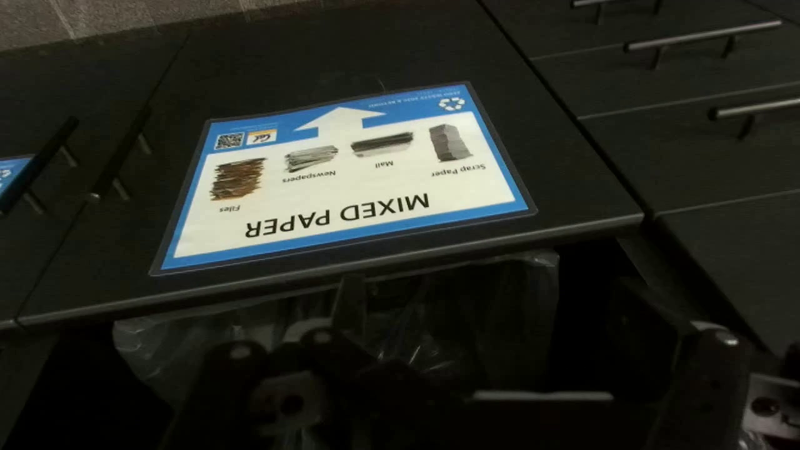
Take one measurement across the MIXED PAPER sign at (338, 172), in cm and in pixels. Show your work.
Real span ~ 28.1 cm
Endpoints: (182, 198), (497, 147)
Span in the image = sqrt((497 - 182)**2 + (198 - 147)**2) = 319 px
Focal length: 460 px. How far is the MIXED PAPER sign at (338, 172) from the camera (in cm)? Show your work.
Distance = focal length * real span / span in the image = 460 * 28.1 / 319 = 40.5 cm
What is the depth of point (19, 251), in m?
0.372
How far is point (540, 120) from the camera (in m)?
0.435
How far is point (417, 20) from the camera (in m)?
0.669
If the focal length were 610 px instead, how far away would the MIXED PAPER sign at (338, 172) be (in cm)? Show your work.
Distance = focal length * real span / span in the image = 610 * 28.1 / 319 = 53.7 cm
